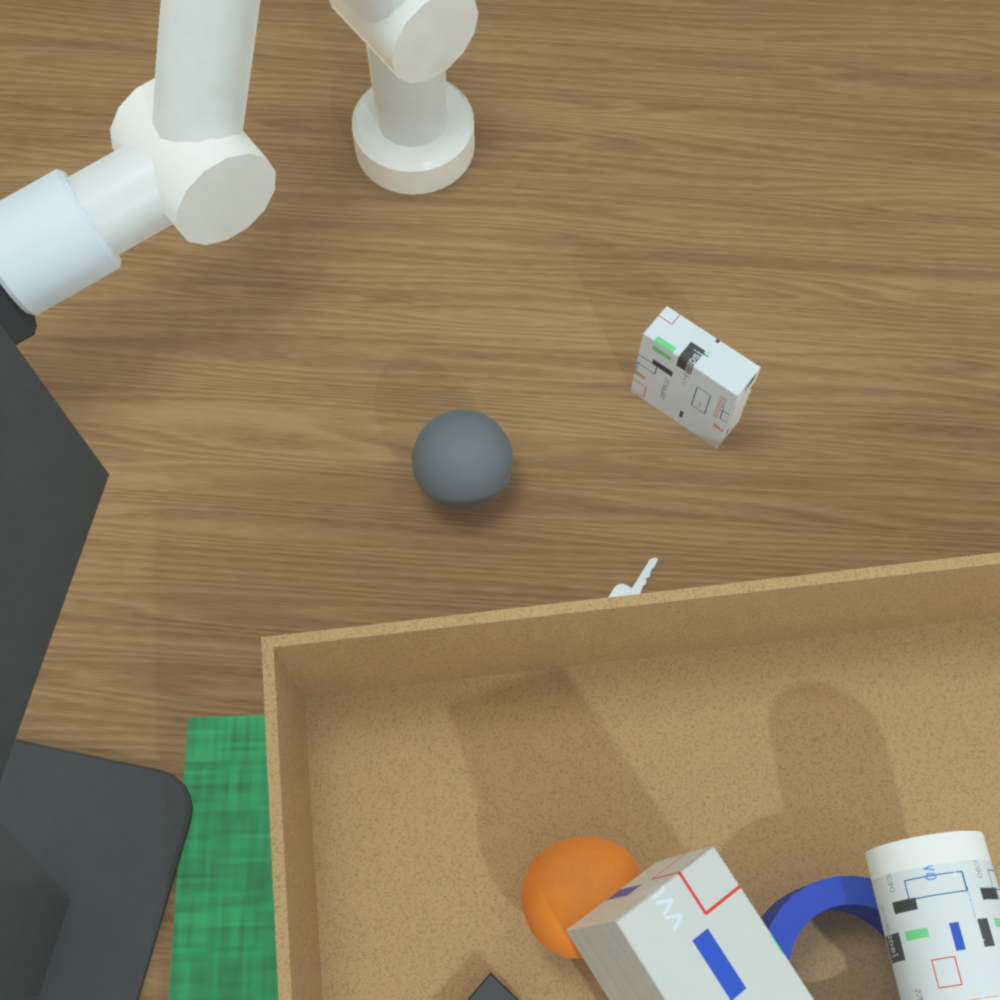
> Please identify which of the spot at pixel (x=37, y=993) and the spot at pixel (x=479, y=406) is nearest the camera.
the spot at pixel (x=37, y=993)
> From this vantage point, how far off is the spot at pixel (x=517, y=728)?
about 0.771 meters
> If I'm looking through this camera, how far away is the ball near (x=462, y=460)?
about 0.775 meters
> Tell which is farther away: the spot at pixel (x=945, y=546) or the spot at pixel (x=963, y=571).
the spot at pixel (x=945, y=546)
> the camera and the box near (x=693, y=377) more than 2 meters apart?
no
